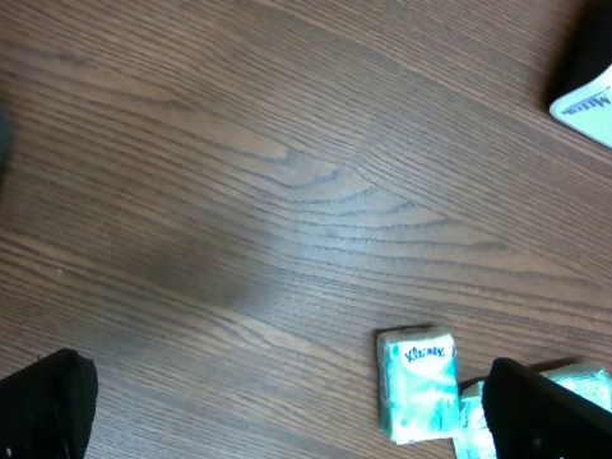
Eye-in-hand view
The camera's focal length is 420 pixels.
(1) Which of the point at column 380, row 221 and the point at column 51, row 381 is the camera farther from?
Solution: point at column 380, row 221
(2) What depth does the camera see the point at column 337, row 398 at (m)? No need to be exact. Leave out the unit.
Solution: 0.31
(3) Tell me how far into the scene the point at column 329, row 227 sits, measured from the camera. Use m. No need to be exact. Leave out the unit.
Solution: 0.30
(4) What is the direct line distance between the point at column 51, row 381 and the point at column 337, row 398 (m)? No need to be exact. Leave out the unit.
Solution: 0.26
